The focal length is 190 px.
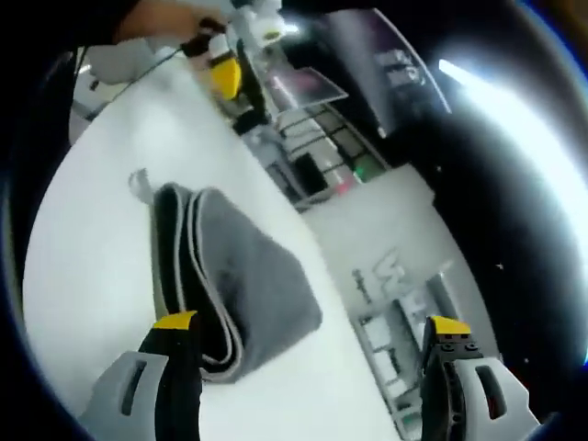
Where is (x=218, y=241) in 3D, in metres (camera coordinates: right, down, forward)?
(-0.083, 0.011, 0.169)

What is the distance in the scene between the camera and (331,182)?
391.2 cm

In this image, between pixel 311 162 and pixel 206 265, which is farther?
pixel 311 162

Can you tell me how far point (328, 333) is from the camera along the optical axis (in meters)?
0.487

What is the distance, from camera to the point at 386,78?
1.608 ft

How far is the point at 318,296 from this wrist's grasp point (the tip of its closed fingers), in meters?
0.487

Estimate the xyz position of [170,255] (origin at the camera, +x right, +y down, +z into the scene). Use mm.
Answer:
(-110, 21, 128)

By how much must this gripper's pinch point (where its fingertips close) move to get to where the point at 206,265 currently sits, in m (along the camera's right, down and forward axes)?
(-0.091, -0.026, 0.010)

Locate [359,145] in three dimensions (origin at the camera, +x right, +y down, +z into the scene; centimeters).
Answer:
(120.6, -190.7, 404.0)

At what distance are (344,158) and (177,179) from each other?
4.245 meters

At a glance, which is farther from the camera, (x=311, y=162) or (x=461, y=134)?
(x=311, y=162)

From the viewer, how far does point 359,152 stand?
3994mm

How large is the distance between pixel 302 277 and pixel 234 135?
46.7cm

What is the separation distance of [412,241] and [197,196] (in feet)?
9.746

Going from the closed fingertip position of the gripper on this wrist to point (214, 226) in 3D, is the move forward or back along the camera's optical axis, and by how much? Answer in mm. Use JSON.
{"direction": "forward", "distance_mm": 44}

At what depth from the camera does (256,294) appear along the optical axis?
7.46 inches

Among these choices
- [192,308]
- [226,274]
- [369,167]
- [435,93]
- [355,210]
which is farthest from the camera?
[369,167]

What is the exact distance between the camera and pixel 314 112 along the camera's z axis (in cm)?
480.9

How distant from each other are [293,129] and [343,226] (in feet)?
11.082

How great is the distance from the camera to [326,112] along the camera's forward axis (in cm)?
470.0

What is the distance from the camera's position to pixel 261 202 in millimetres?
492

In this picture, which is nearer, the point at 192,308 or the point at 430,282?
the point at 192,308

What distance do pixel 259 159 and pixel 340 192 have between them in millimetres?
1320

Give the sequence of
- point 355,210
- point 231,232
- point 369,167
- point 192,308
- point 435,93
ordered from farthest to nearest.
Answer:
point 369,167 → point 355,210 → point 435,93 → point 231,232 → point 192,308

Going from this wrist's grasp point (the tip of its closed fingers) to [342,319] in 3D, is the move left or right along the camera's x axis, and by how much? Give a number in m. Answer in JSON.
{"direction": "right", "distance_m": 0.149}

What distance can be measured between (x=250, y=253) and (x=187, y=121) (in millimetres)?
263

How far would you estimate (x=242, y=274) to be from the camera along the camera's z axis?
0.183 m
